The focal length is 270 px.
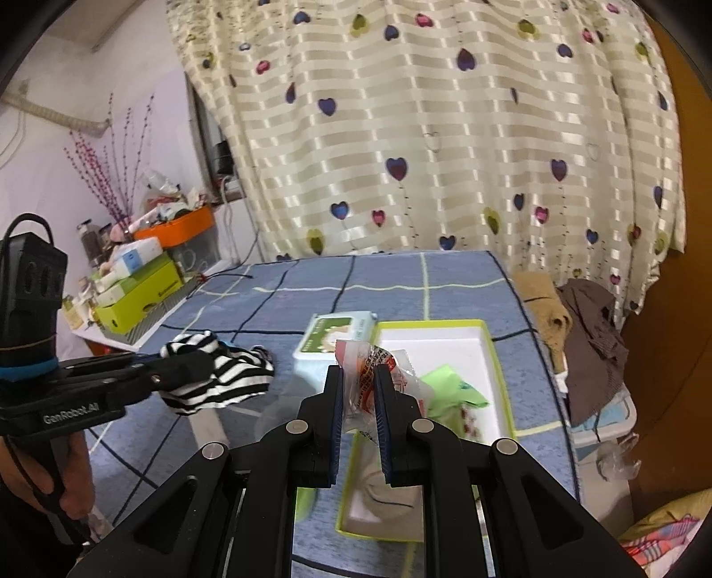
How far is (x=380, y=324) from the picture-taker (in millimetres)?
389

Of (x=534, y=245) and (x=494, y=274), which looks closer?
(x=494, y=274)

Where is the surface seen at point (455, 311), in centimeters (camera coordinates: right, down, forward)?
(16.6, 1.6, 43.5)

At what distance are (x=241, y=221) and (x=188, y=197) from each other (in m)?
0.223

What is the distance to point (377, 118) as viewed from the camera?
1.873 ft

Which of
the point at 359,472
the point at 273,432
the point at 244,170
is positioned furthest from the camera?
the point at 244,170

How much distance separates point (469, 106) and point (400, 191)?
0.991 ft

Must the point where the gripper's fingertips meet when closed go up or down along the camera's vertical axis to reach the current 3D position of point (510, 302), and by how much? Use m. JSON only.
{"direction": "up", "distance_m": 0.037}

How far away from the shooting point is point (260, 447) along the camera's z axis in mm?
69

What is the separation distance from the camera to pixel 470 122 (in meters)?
0.515

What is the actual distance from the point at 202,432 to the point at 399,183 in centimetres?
69.4

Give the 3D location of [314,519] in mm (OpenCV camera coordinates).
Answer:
(-38, 206, 197)

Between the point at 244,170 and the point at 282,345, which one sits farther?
the point at 244,170

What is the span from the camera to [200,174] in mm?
760

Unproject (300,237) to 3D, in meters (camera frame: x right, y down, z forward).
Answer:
(-0.153, -0.183, 0.746)

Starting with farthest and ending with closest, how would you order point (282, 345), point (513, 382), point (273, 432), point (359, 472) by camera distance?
point (282, 345) > point (513, 382) > point (359, 472) > point (273, 432)

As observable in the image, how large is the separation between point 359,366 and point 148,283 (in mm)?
779

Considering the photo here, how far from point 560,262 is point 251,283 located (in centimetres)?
90.5

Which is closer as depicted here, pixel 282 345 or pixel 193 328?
pixel 282 345

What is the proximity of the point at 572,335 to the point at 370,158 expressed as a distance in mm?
714

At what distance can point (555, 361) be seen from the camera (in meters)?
0.448

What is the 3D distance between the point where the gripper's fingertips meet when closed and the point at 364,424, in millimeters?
27

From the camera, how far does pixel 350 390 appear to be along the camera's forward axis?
0.128 m

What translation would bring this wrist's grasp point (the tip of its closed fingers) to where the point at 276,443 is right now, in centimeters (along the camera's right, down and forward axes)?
(-2.4, 0.5, -5.8)

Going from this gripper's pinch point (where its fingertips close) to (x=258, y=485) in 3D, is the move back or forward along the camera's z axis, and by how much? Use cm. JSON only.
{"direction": "back", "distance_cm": 7.5}

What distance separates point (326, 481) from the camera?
6.6 cm

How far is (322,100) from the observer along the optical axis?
53.1 centimetres
